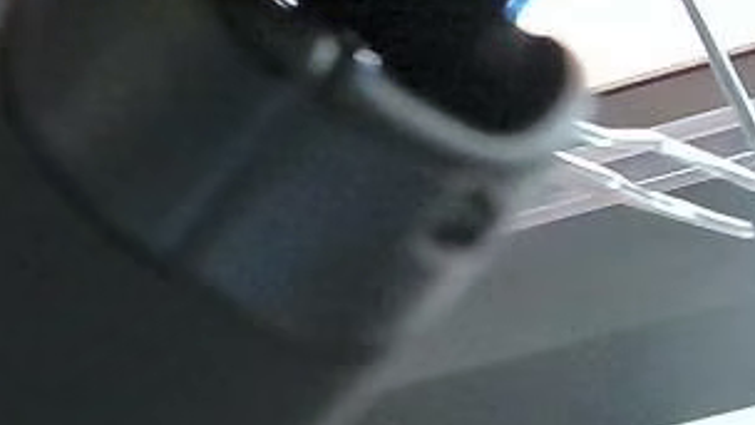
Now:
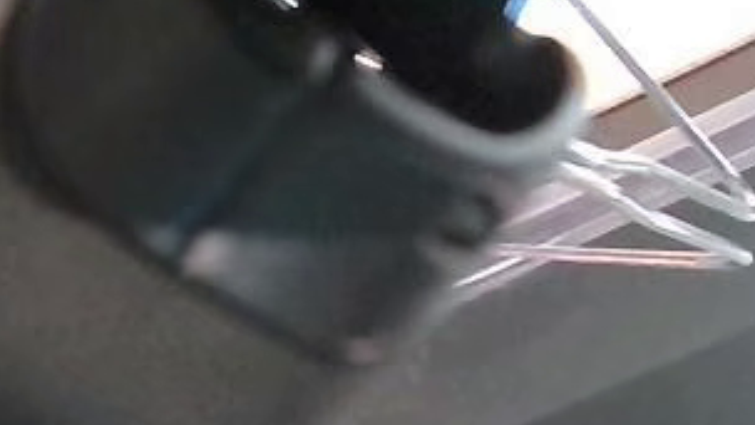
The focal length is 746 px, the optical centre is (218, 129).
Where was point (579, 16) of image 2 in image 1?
hidden
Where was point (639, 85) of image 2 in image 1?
hidden
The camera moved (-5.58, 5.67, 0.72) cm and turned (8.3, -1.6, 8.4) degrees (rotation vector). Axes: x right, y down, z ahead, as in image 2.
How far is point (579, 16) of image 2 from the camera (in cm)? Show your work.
Same point in image 1: hidden, so can't triangulate
Depth by eye ≈ 59.2 cm
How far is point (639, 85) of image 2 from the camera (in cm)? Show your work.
Same point in image 1: hidden, so can't triangulate
Depth by eye ≈ 61.7 cm
